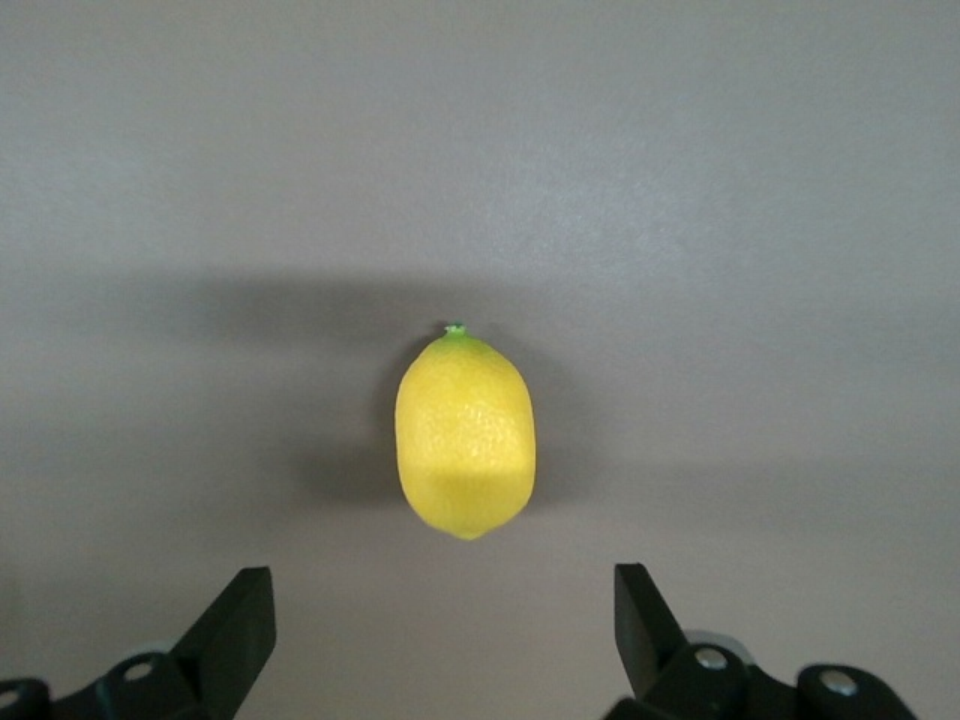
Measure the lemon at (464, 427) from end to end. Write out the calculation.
True span: about 9.2 cm
Edge pixels: (457, 323), (472, 537)
Span in the image = sqrt((472 - 457)^2 + (537 - 323)^2) = 215 px
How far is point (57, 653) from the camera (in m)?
0.31
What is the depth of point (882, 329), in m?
0.27
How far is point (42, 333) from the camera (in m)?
0.28
